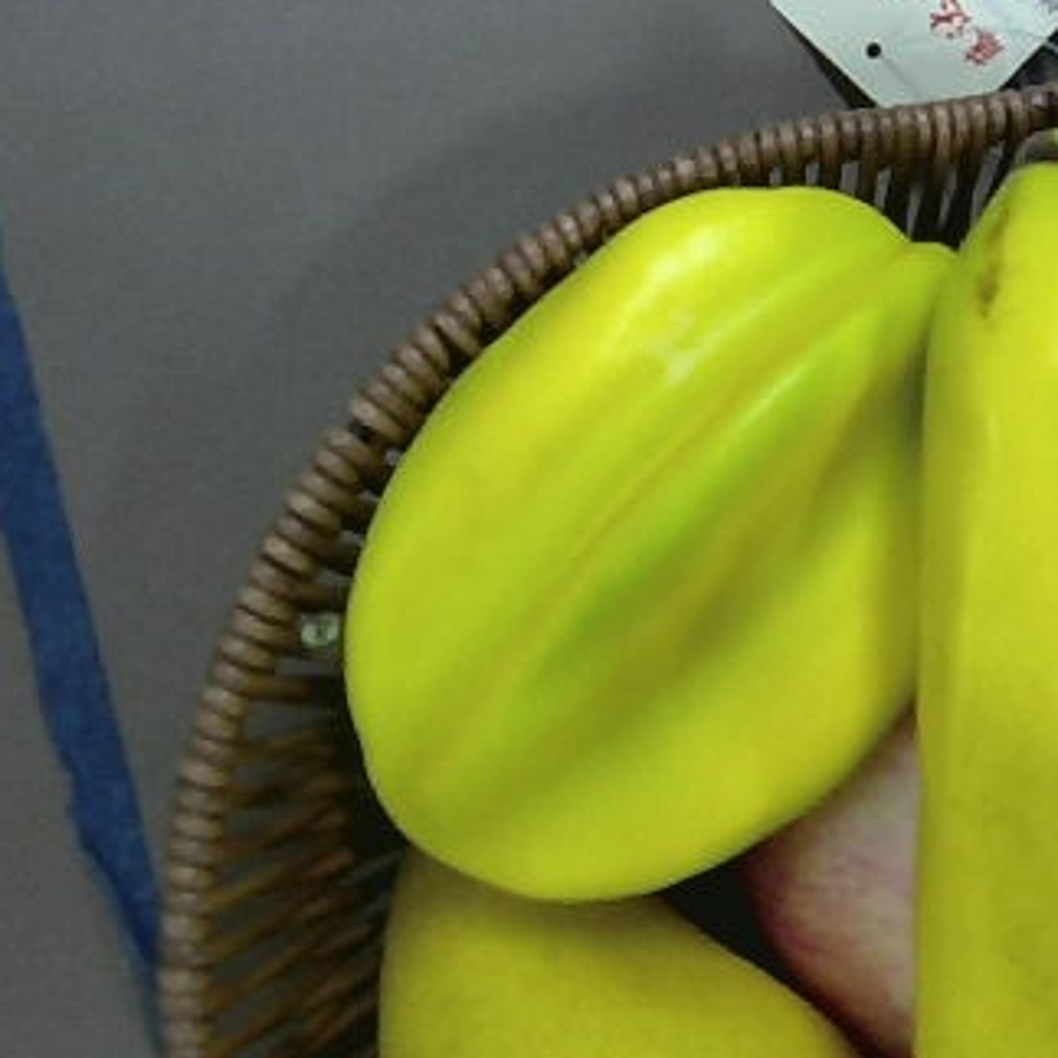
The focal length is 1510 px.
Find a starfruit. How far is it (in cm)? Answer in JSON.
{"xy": [627, 640], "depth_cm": 18.0}
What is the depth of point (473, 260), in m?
0.256
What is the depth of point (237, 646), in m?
0.199
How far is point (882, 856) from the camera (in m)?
0.194
